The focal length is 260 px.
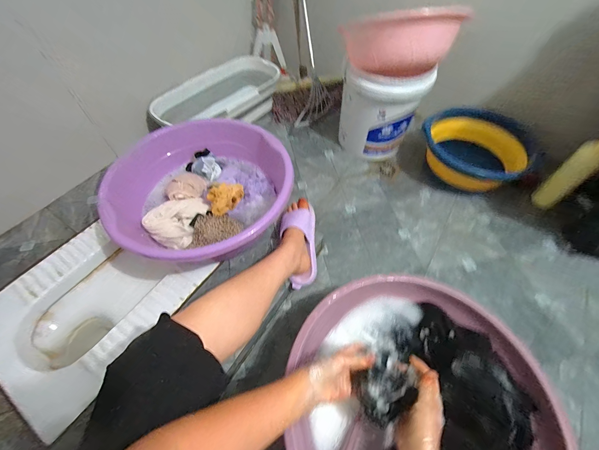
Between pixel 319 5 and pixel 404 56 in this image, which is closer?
pixel 404 56

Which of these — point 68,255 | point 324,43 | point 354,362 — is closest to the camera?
point 354,362

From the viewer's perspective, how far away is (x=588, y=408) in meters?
0.602

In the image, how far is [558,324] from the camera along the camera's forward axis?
707 millimetres

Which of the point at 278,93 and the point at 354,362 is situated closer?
the point at 354,362

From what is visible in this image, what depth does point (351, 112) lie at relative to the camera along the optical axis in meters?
0.948

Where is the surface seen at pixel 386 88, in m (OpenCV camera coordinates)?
(0.276, -0.430, 0.827)

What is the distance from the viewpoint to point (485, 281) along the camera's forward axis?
2.523ft

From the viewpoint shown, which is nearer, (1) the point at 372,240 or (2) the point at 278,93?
(1) the point at 372,240

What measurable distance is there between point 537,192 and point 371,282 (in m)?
0.805

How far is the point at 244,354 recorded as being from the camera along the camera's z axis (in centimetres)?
65.5

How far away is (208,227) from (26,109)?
0.561 meters

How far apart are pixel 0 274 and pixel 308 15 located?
4.422 feet

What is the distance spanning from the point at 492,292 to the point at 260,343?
66.7 cm

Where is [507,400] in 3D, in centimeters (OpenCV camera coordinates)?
(32.5, 27.3, 40.9)

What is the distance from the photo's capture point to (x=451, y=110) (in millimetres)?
1010

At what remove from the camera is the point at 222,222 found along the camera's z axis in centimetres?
68.8

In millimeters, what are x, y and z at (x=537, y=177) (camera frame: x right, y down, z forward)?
(841, -167, 926)

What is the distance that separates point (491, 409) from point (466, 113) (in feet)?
3.260

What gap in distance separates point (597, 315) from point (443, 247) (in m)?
0.421

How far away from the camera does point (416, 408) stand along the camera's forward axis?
40.7 cm

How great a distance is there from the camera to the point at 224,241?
0.585m

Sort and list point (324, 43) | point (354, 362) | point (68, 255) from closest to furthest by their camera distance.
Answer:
point (354, 362) < point (68, 255) < point (324, 43)
